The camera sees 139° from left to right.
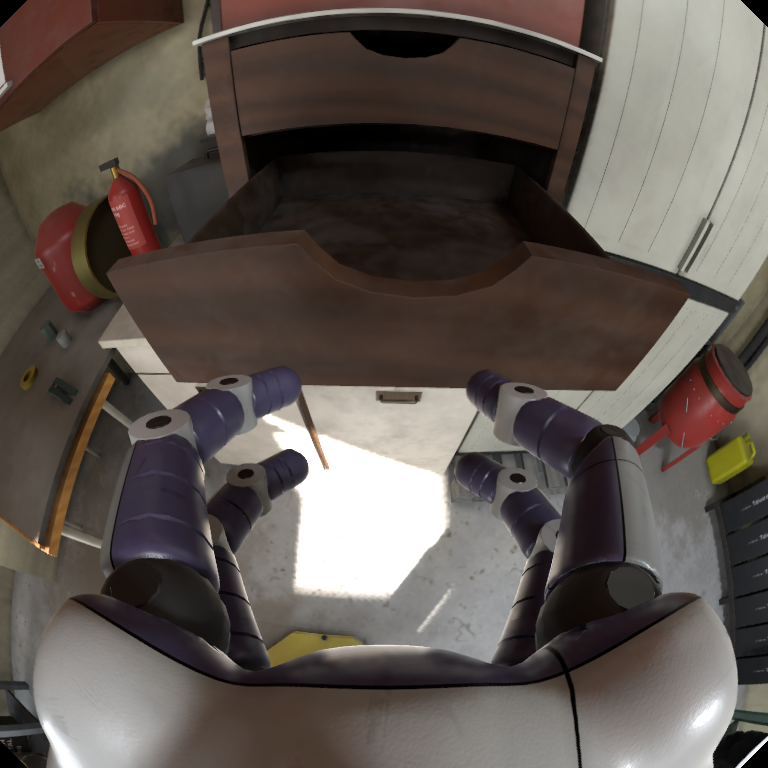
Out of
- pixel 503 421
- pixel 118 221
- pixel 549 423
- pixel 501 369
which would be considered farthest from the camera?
pixel 118 221

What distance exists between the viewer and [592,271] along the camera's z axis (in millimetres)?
158

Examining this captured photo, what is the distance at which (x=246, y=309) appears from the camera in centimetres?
19.1

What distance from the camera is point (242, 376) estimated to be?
0.162 metres

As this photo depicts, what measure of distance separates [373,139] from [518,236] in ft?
1.794

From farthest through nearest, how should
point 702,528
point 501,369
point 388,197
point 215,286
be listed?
point 702,528
point 388,197
point 501,369
point 215,286

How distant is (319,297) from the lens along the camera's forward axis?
7.27 inches

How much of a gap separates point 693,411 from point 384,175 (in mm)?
1577

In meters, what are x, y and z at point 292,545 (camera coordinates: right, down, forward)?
(-0.370, 0.652, 1.126)

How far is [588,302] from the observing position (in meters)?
0.178

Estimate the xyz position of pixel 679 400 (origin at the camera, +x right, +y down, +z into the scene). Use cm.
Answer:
(140.9, 7.9, 103.8)

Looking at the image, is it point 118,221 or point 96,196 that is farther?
point 96,196

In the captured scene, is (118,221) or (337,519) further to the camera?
(337,519)

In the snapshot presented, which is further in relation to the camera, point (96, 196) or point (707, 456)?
point (707, 456)

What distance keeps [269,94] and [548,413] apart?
1.507 ft

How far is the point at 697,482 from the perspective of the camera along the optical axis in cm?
120.7

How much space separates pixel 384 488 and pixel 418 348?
45.75 inches

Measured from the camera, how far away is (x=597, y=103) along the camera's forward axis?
9.95 inches

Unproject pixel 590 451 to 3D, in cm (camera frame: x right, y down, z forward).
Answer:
(7.9, 2.6, 10.1)

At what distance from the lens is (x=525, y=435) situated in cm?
13.4

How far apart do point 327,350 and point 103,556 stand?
0.633 feet

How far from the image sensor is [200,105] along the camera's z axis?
0.556m

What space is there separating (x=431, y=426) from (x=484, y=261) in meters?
0.631
